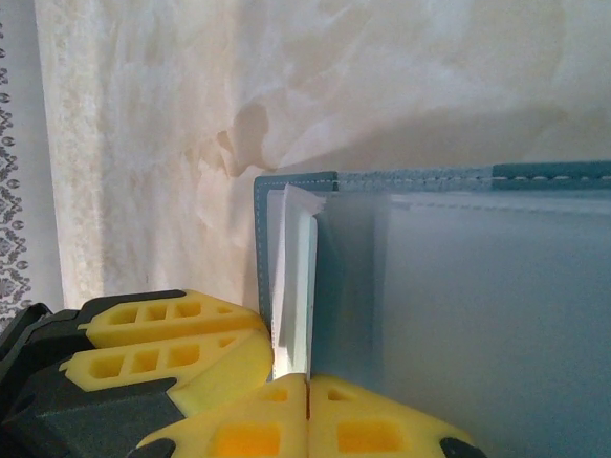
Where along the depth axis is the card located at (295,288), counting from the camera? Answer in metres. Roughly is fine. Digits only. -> 0.14
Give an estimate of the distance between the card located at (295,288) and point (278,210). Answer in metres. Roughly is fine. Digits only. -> 0.03
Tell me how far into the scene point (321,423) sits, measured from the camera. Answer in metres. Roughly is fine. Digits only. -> 0.07
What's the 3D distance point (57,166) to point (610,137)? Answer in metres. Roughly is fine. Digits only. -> 0.58
